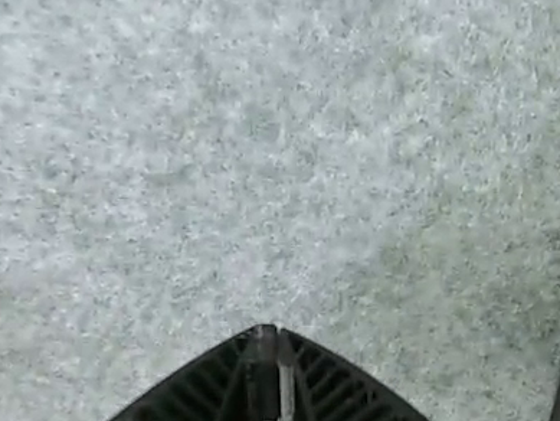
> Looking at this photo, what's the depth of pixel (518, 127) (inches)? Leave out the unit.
6.3
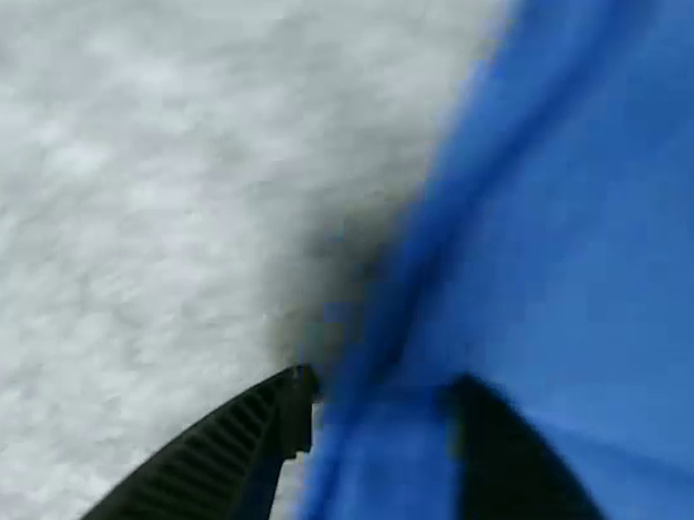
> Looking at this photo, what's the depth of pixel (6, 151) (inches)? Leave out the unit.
2.8
